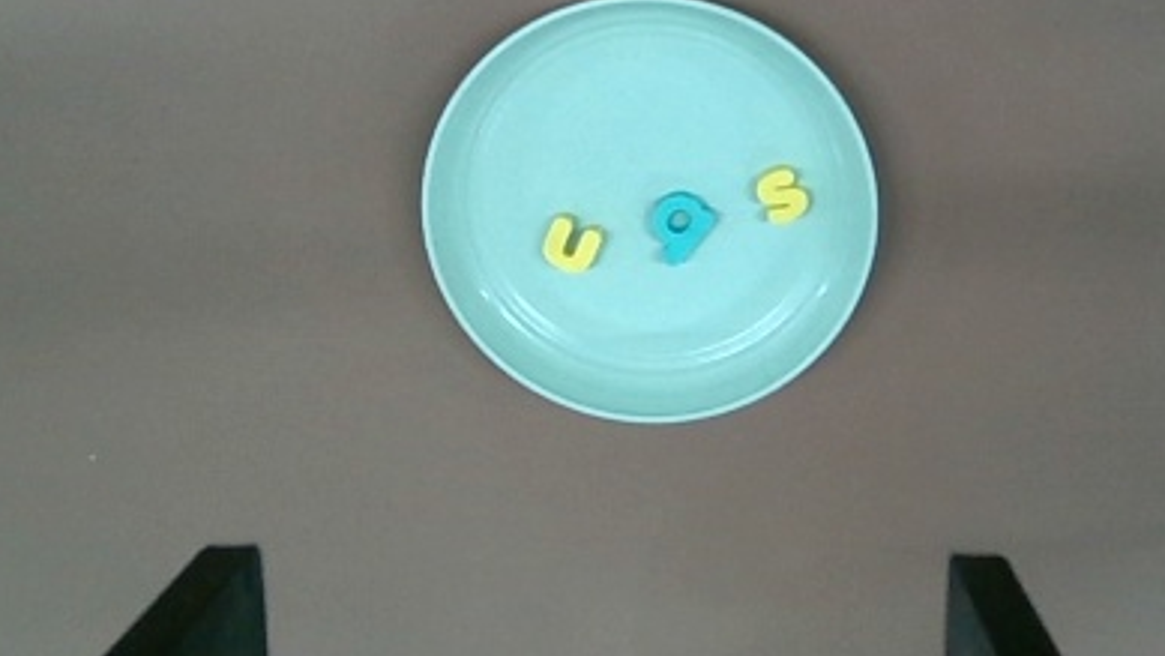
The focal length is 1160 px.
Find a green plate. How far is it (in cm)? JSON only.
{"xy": [630, 336], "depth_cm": 54.7}
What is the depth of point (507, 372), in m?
0.54
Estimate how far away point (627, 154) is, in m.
0.52
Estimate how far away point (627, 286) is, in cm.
53.9
